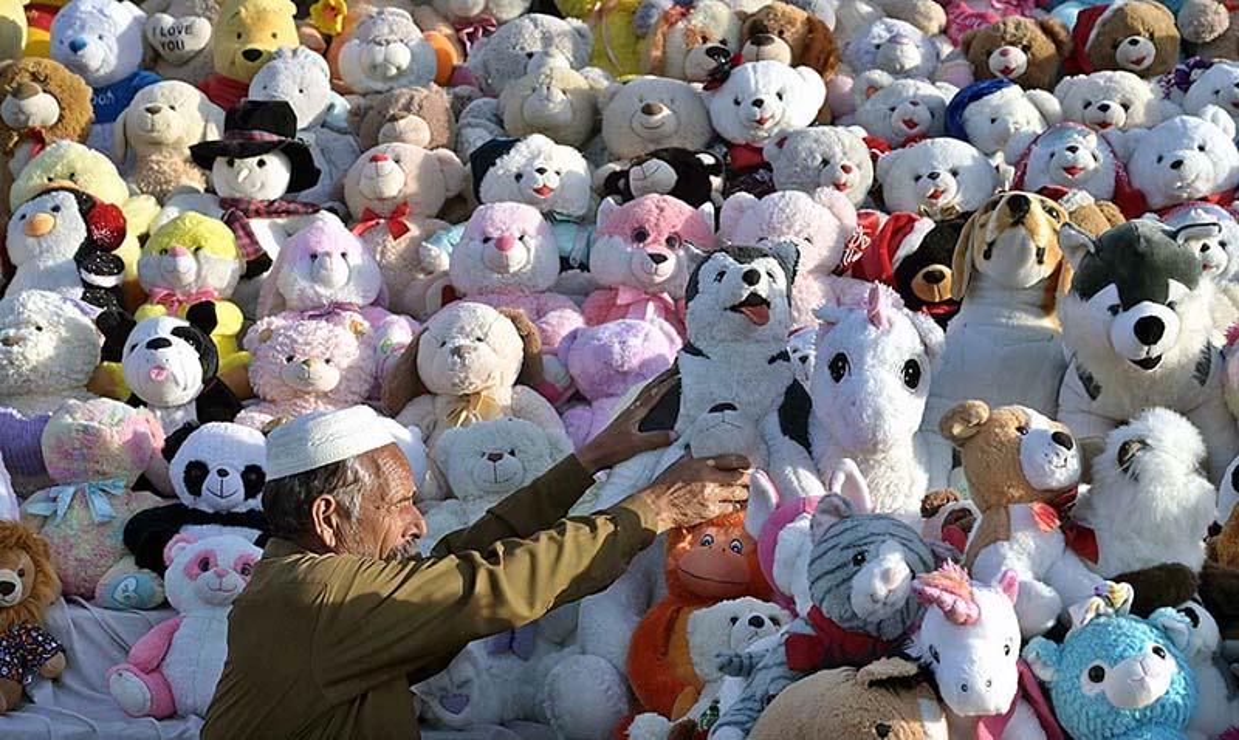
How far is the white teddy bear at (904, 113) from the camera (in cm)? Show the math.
Edges: (852, 91), (956, 91)
True span ≈ 39.5 cm
Apparent span = 956 - 852 = 104 px
Focal length ≈ 1830 px
Distance from the camera = focal length · true span / apparent span = 1830 · 39.5 / 104 = 695.0 cm
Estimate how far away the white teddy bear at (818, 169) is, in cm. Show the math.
Edges: (764, 158), (873, 158)
True span ≈ 37.6 cm
Apparent span = 873 - 764 = 109 px
Distance from the camera = focal length · true span / apparent span = 1830 · 37.6 / 109 = 631.3 cm
